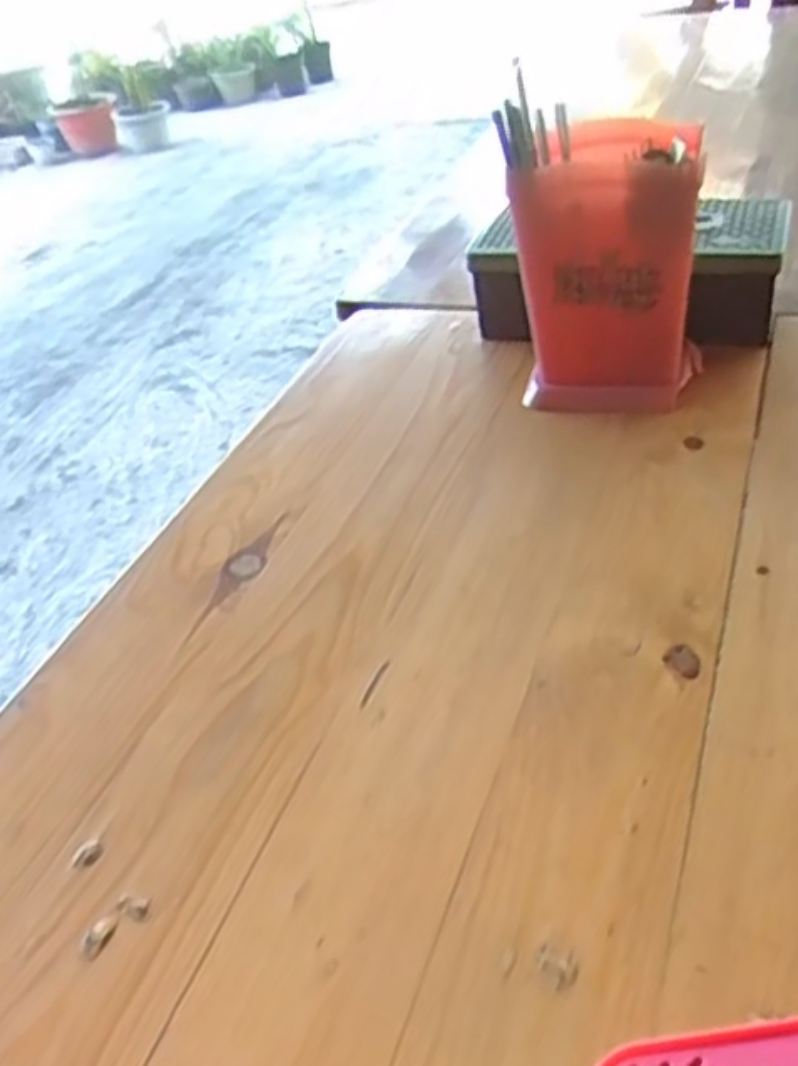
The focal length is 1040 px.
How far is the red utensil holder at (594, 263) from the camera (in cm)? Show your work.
Opposite edges: (605, 120), (605, 411)
Real size ≈ 19.9 cm
Size in the image = 411 - 120 = 291 px
Distance = focal length · real size / size in the image = 1040 · 19.9 / 291 = 71.1 cm
